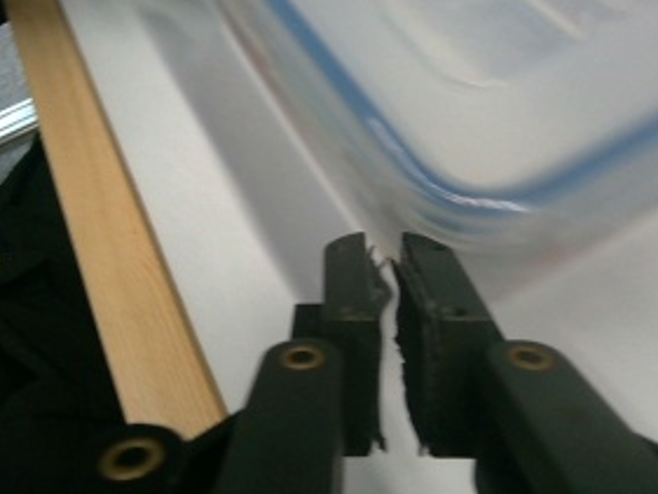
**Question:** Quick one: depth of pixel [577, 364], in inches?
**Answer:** 5.5 inches, roughly.

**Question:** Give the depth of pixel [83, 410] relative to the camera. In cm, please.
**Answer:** Maybe 20.8 centimetres.

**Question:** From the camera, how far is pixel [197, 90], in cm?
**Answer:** Estimated at 20.9 centimetres.

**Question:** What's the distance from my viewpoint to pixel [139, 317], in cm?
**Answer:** Looks like 18.4 centimetres.

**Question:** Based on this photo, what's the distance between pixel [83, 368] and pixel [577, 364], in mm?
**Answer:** The distance is about 200 millimetres.

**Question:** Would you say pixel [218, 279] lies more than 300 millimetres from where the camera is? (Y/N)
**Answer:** N

